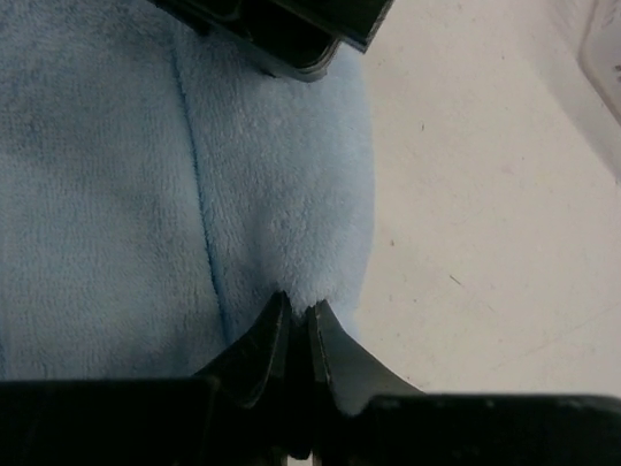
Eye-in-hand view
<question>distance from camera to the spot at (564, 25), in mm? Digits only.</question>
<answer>331</answer>
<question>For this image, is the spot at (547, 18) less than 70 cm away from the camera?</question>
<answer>Yes</answer>
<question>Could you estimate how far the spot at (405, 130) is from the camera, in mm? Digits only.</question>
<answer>232</answer>
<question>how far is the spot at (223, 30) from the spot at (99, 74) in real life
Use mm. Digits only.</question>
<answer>97</answer>
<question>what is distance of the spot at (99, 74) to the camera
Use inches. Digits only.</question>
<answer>5.9</answer>
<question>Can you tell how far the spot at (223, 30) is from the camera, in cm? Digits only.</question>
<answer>7.4</answer>
